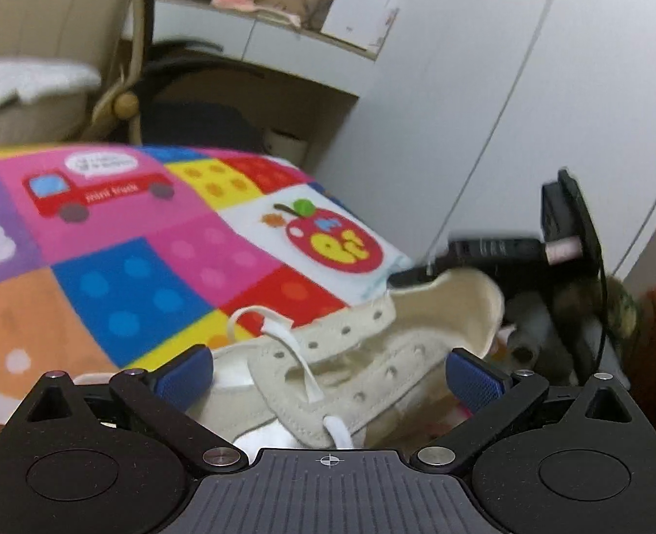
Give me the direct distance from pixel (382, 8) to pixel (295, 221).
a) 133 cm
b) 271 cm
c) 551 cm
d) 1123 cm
a
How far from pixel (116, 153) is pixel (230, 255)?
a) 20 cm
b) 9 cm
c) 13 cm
a
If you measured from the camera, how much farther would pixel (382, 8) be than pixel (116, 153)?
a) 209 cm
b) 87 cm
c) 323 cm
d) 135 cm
b
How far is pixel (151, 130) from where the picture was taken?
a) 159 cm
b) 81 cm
b
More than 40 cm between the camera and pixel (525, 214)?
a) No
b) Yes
b
